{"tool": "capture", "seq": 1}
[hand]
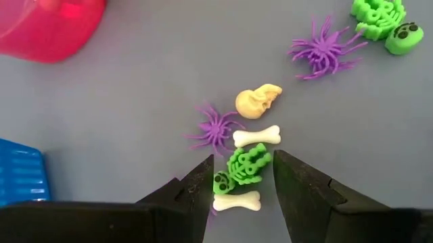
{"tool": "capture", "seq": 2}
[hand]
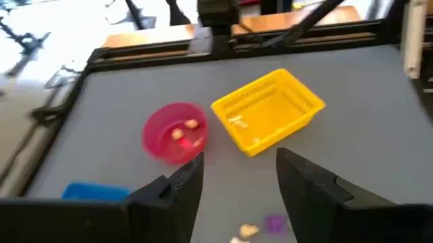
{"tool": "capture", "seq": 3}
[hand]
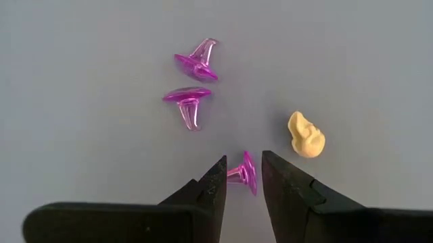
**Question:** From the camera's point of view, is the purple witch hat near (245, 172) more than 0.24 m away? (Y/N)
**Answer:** N

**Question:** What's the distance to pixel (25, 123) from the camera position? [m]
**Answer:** 0.110

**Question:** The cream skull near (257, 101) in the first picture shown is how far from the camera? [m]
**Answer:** 0.112

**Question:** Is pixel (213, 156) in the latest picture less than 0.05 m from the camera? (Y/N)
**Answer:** N

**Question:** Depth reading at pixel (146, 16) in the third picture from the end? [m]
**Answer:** 0.159

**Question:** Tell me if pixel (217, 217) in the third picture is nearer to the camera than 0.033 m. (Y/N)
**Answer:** N

